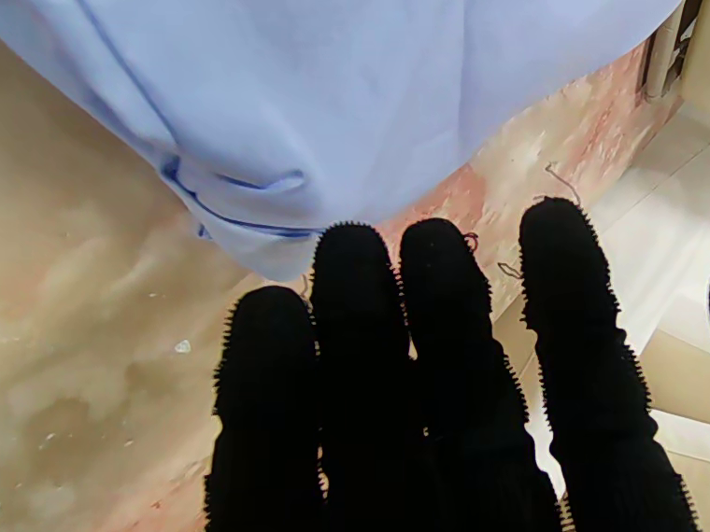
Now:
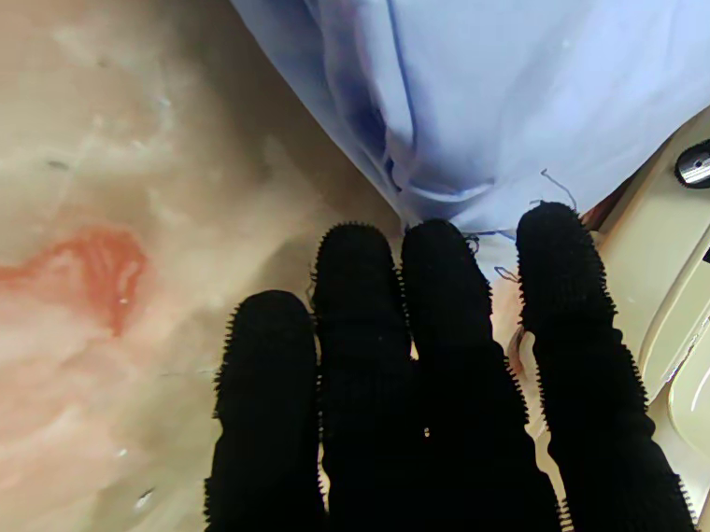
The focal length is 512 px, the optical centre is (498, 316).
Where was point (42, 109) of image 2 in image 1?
out of view
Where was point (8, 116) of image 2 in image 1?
out of view
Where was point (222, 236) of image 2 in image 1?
out of view
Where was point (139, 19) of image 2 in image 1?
out of view
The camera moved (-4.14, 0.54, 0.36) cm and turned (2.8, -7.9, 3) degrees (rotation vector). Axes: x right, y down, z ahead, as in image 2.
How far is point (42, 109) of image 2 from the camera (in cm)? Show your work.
In image 1: out of view, so can't triangulate
Depth ≈ 8.1 cm
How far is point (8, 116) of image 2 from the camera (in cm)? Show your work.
In image 1: out of view, so can't triangulate
Depth ≈ 7.8 cm
